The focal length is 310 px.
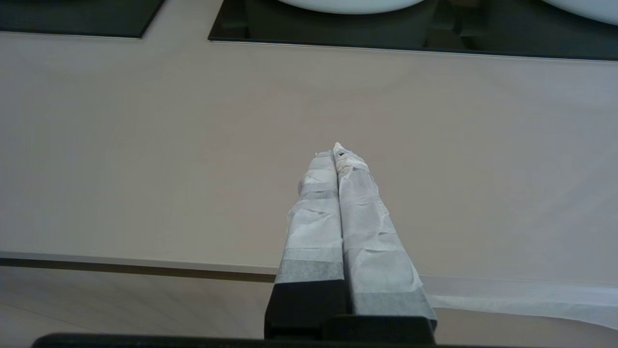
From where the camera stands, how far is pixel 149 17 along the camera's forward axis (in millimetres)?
388

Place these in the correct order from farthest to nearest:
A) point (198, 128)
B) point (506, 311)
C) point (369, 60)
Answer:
point (369, 60) > point (198, 128) > point (506, 311)

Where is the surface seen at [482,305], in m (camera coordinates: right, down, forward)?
(0.119, 0.090, 0.214)

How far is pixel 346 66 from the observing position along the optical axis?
34.0 cm

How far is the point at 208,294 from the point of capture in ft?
0.721

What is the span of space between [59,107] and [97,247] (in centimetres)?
17.1

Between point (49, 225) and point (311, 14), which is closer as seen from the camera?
point (49, 225)

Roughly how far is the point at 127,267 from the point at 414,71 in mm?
324

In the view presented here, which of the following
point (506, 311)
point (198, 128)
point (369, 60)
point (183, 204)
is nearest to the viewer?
point (506, 311)

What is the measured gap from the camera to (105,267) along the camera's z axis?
0.741 feet

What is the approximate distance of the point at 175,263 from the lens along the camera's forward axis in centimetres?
22.7

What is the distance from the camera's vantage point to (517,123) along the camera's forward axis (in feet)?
0.970

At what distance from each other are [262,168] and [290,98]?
0.087 m

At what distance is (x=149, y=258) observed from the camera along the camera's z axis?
0.228 metres

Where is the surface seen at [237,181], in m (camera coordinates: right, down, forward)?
(-0.061, 0.006, 0.262)

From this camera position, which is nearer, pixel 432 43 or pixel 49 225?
pixel 49 225

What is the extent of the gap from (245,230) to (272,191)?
1.54 inches

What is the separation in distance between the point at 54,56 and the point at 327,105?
0.318m

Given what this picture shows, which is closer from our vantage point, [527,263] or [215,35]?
[527,263]

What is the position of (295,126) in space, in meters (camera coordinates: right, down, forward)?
(-0.014, -0.046, 0.294)

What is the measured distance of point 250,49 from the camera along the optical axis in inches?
13.96

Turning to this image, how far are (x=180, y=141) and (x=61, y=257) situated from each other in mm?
126

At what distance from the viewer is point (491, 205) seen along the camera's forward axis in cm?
25.0
